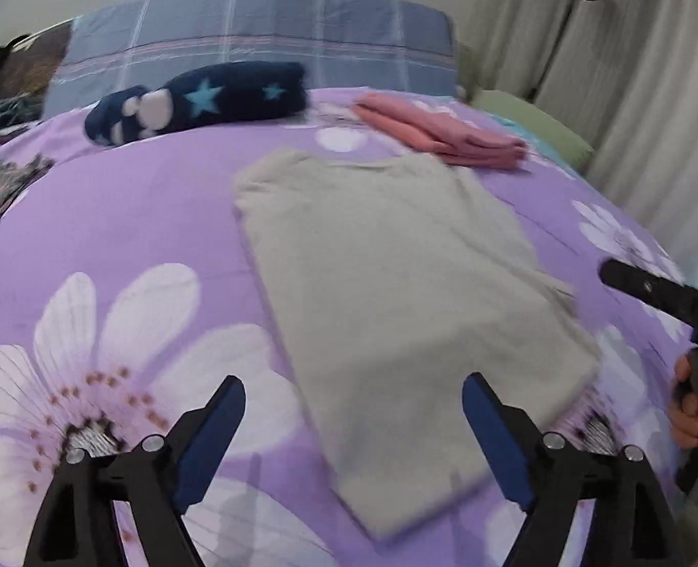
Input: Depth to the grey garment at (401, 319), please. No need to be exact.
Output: Estimated at 7 inches.
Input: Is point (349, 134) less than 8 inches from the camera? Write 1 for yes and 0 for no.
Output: 0
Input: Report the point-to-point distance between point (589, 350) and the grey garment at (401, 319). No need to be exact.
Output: About 7 inches apart.
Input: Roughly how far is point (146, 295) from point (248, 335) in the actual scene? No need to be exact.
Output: Somewhere around 3 inches.
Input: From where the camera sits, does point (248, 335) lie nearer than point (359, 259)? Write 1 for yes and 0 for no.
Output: 1
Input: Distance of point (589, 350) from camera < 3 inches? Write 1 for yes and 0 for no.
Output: 0
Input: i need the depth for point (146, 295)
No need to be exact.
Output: Estimated at 7 inches.
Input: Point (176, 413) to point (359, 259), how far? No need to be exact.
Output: About 6 inches.
